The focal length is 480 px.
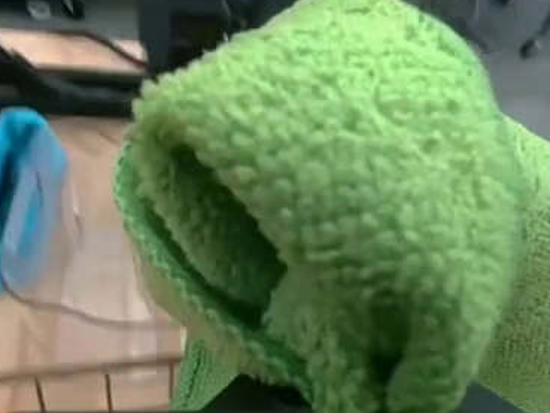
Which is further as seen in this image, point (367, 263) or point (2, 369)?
point (2, 369)

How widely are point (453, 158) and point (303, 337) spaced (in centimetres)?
3.4

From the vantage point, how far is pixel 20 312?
1.157 ft

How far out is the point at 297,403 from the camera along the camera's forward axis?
0.194ft

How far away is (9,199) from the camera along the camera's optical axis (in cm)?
35.1

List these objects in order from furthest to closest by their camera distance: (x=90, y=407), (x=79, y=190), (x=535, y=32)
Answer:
1. (x=535, y=32)
2. (x=79, y=190)
3. (x=90, y=407)

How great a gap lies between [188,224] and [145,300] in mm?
321

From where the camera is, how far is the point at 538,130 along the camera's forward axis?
8.242ft

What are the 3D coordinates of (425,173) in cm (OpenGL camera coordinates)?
(2.1, 0.5, -6.7)

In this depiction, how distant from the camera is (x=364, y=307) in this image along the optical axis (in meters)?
0.07

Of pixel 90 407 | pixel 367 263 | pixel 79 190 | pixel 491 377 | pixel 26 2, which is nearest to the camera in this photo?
pixel 367 263

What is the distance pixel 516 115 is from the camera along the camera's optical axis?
8.503ft

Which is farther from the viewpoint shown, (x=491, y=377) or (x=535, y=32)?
(x=535, y=32)

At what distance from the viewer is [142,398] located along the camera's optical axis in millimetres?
324

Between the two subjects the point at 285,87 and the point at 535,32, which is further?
the point at 535,32

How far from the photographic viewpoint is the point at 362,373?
0.06m

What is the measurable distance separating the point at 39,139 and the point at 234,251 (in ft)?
1.03

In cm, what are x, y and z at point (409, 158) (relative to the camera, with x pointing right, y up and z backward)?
(1.9, 0.7, -6.7)

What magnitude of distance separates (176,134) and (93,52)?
2.002 feet

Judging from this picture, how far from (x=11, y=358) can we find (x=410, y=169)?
1.130ft

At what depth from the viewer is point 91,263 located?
395 mm

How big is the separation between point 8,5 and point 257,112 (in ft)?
8.95

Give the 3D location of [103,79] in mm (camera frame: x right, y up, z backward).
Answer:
(-192, 142, -554)
